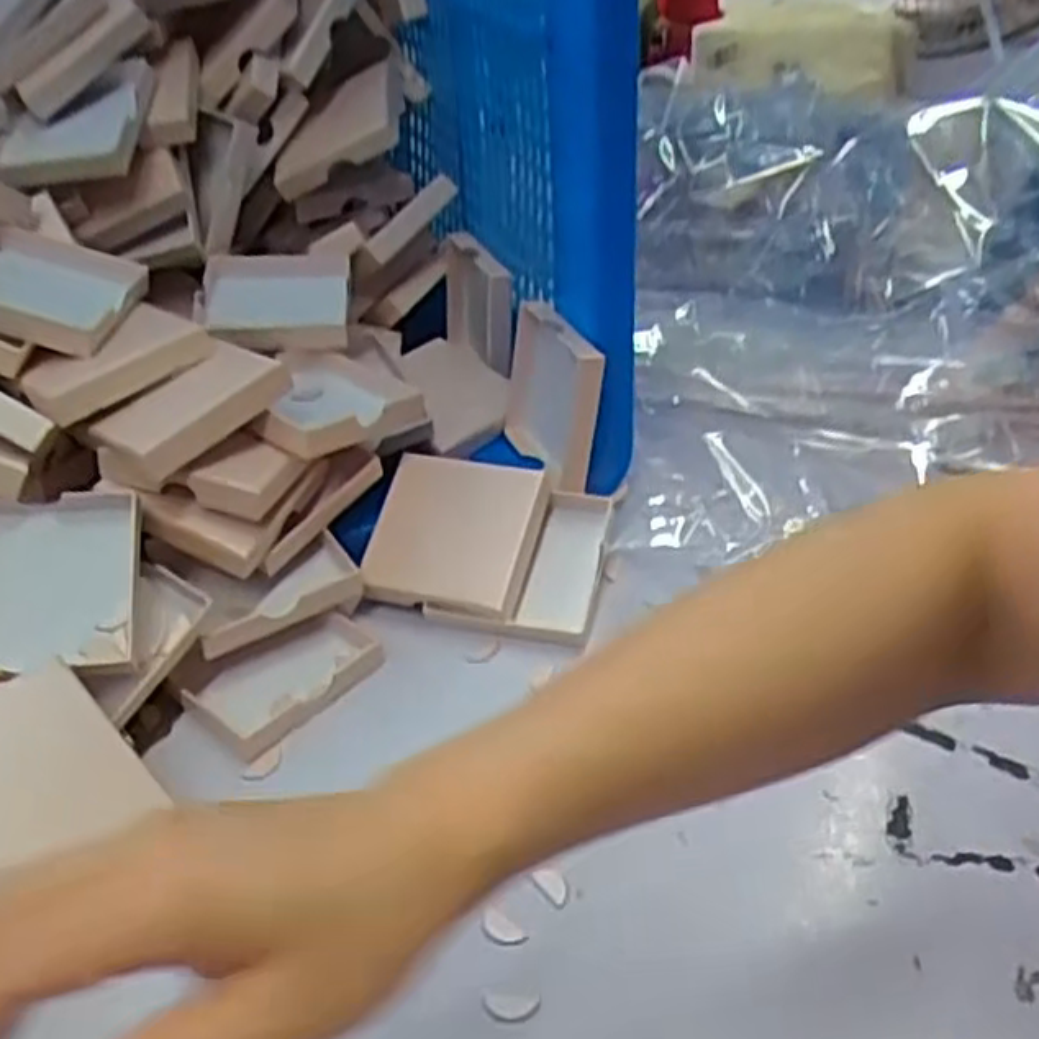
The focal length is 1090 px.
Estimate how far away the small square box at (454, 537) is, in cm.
53.4
